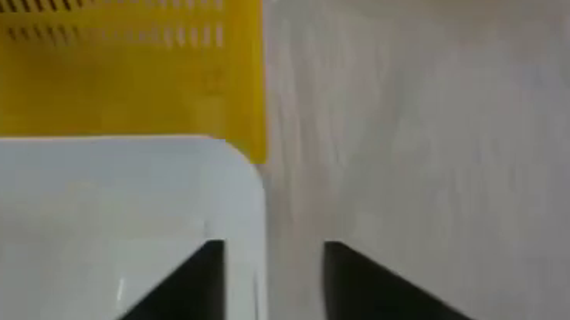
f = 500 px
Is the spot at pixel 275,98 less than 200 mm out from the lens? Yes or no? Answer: no
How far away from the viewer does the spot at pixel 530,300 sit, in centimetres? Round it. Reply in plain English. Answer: In camera coordinates, the spot at pixel 530,300 has a depth of 23 cm.
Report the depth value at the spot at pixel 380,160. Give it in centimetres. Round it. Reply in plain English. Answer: Relative to the camera, the spot at pixel 380,160 sits at a depth of 26 cm.
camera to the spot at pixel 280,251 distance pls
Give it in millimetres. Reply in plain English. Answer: The spot at pixel 280,251 appears at a camera distance of 235 mm.
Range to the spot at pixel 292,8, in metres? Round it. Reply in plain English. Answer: Looking through the camera, the spot at pixel 292,8 is about 0.31 m away.
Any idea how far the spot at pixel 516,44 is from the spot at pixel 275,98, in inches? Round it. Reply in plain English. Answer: From the spot at pixel 516,44 to the spot at pixel 275,98 it is 6 in.
